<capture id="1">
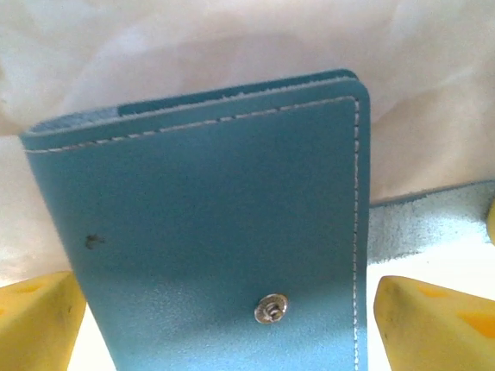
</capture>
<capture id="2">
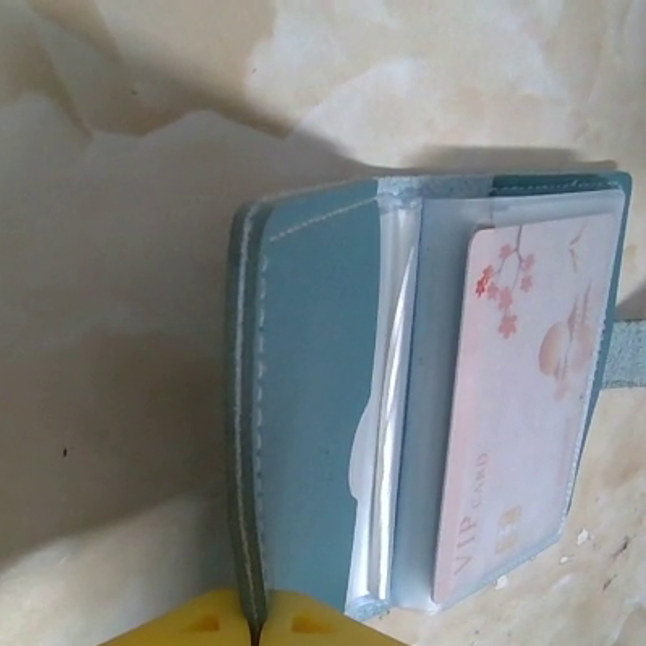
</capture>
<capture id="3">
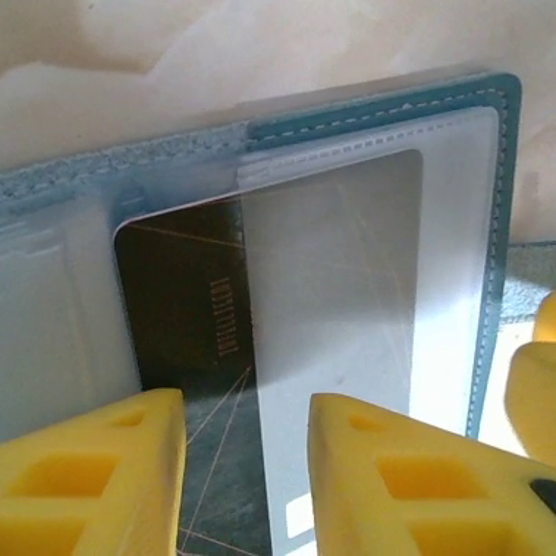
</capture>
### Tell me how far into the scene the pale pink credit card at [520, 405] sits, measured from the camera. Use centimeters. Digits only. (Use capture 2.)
14.4

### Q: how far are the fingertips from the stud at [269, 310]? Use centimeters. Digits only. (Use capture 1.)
1.6

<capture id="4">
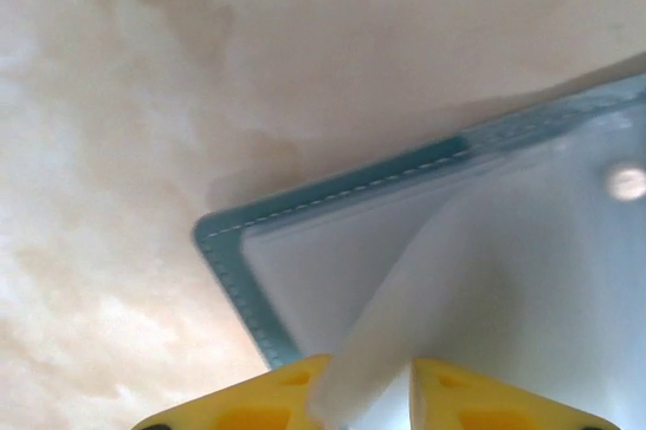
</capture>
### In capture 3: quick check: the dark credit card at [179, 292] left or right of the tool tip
left

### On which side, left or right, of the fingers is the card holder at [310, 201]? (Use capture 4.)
left

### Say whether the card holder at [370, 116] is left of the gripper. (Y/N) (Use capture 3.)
N

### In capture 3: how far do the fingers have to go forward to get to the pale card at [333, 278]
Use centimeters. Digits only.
2.1

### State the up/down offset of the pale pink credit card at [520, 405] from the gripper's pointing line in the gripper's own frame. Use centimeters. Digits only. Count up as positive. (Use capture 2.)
0.6

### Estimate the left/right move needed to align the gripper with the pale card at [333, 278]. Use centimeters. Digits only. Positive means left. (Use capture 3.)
-1.6

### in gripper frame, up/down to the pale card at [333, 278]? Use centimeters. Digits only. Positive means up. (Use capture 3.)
1.4

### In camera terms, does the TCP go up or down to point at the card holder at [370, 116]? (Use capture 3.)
up

